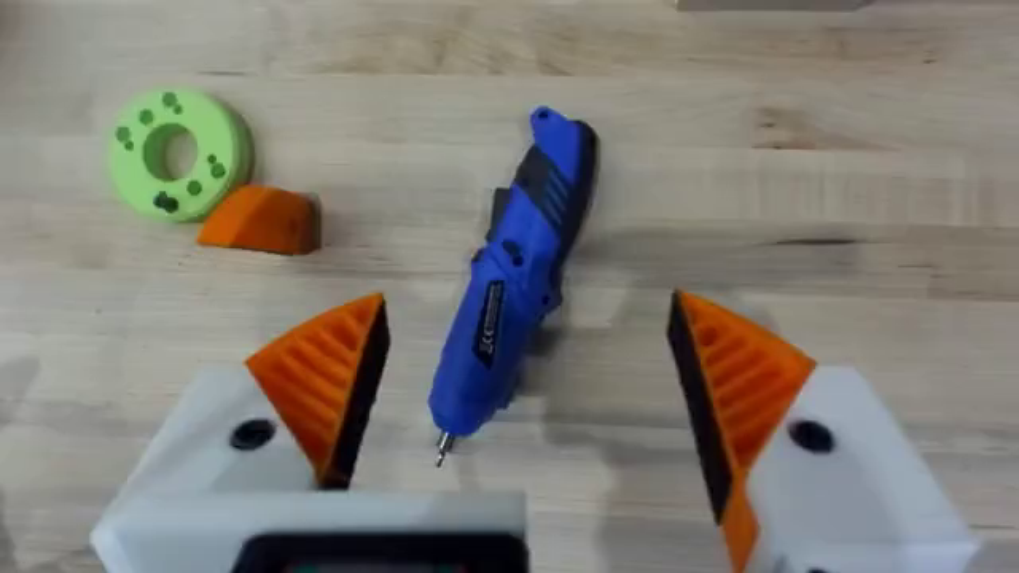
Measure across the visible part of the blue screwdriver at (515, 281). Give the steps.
Actual span ≈ 19.5 cm
Endpoints: (466, 434), (568, 119)
Span in pixels = √((568 − 466)² + (434 − 119)²) = 331 px
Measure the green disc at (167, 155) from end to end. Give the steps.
Actual span ≈ 9.0 cm
Endpoints: (110, 155), (250, 155)
Span in pixels = 250 − 110 = 140 px
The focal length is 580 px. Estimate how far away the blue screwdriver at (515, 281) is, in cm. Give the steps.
Distance from the camera = focal length × actual span ÷ span in pixels = 580 × 19.5 ÷ 331 = 34.2 cm
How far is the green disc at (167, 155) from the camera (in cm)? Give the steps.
Distance from the camera = focal length × actual span ÷ span in pixels = 580 × 9.0 ÷ 140 = 37.3 cm
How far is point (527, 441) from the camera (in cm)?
37.5
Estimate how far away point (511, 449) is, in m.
0.376
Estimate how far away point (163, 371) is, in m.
0.395
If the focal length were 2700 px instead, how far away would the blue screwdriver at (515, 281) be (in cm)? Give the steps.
Distance from the camera = focal length × actual span ÷ span in pixels = 2700 × 19.5 ÷ 331 = 159.1 cm
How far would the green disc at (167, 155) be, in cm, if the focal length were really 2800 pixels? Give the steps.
Distance from the camera = focal length × actual span ÷ span in pixels = 2800 × 9.0 ÷ 140 = 180.0 cm
